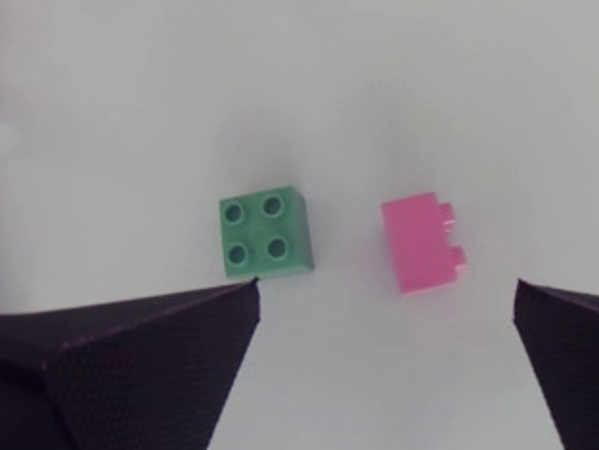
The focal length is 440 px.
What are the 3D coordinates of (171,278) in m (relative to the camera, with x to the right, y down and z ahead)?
(-0.060, 0.025, 0.195)

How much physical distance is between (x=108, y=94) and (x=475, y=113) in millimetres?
199

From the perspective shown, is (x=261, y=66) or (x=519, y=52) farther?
(x=261, y=66)

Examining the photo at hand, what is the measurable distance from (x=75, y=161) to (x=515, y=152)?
0.229m

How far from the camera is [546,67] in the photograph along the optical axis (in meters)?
0.166

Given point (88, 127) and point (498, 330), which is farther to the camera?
point (88, 127)

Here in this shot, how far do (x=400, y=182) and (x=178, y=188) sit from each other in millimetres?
103

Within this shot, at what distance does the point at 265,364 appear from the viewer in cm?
17.6

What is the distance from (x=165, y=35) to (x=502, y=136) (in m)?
0.190

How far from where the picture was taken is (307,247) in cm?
17.4

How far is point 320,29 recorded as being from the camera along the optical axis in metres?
0.200

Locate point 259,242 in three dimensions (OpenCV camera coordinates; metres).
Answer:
(-0.015, 0.007, 0.165)

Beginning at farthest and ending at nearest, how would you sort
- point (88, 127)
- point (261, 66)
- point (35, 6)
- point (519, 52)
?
point (35, 6), point (88, 127), point (261, 66), point (519, 52)

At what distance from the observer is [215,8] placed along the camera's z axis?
0.726 ft

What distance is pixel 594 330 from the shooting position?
0.063 metres

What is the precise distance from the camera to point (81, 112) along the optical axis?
23.3 centimetres

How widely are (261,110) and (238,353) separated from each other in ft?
0.423

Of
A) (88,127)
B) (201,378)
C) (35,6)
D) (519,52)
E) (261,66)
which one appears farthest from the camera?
(35,6)

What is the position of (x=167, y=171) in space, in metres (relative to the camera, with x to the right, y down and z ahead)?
(-0.065, -0.025, 0.206)

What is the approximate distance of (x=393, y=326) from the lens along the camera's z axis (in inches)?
6.51

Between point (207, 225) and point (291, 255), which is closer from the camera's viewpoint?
point (291, 255)

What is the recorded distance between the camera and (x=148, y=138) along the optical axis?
0.702 feet

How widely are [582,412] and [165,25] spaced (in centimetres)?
26.0
